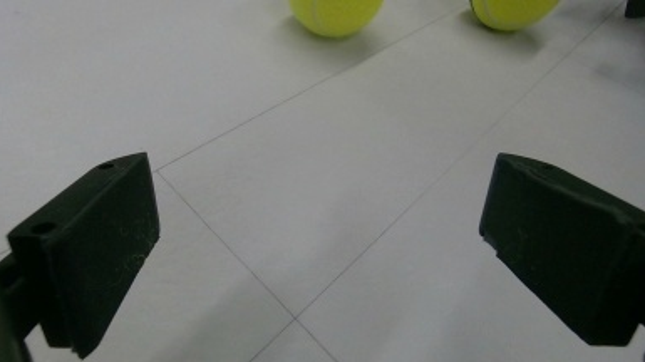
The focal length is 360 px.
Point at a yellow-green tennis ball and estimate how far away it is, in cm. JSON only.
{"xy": [334, 19], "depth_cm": 22.6}
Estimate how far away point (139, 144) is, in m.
0.177
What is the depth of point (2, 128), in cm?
17.3
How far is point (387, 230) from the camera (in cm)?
16.6
